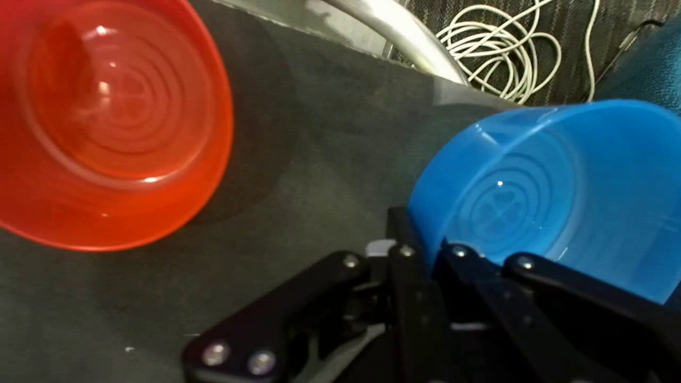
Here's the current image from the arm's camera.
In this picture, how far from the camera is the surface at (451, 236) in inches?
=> About 7.6 inches.
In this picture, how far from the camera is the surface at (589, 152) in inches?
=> About 7.0 inches.
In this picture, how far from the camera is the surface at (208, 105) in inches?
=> About 7.7 inches.
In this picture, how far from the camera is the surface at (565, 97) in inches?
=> About 44.7 inches.
